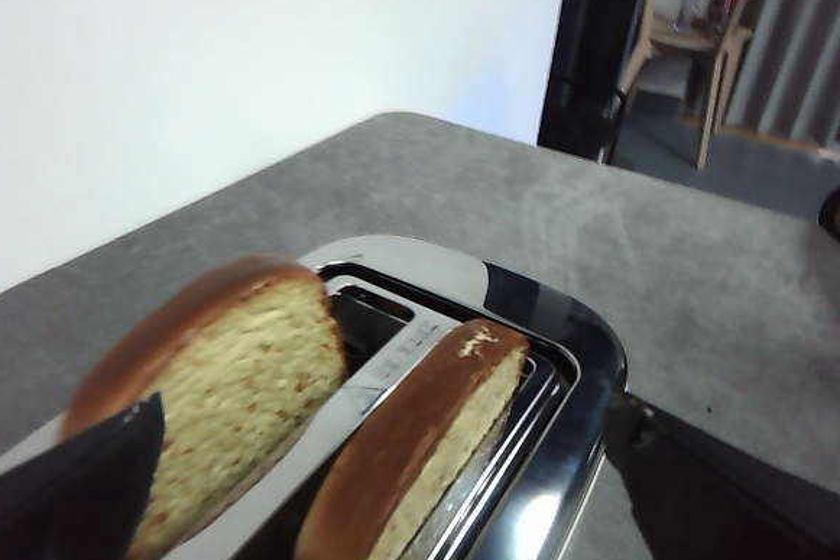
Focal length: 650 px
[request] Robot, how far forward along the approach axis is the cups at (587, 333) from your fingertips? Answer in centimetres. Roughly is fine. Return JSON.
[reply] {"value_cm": null}
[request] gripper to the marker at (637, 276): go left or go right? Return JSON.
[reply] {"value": null}
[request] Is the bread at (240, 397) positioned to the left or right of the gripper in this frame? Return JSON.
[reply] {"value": "left"}
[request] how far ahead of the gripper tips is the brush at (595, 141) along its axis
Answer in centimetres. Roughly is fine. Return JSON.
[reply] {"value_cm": null}
